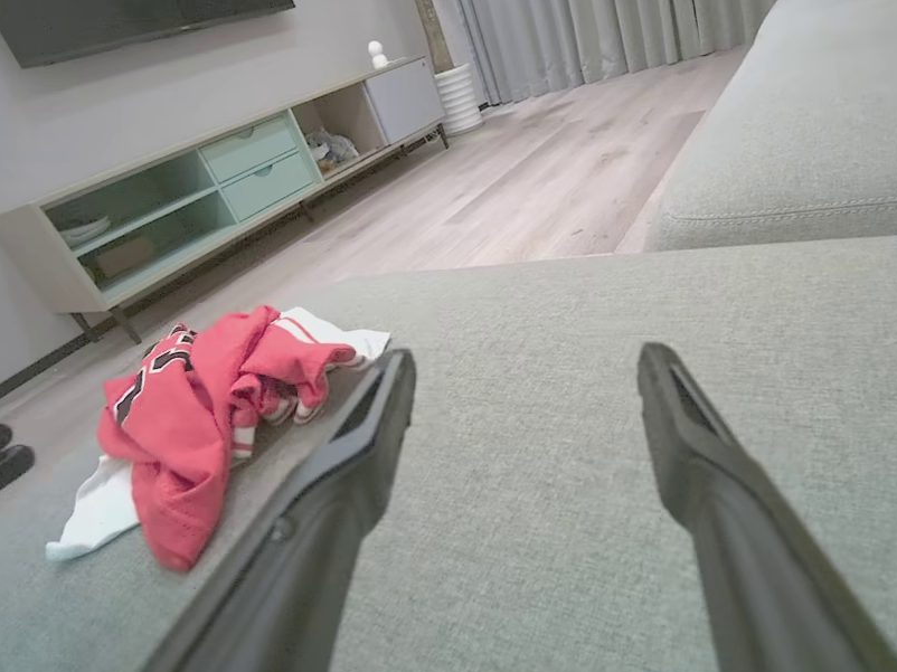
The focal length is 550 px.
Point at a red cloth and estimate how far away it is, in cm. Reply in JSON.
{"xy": [217, 378], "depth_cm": 30.9}
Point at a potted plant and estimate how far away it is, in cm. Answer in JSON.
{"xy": [445, 78], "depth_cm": 318.7}
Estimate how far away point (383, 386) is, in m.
0.097
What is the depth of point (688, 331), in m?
0.281
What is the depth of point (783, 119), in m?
0.602
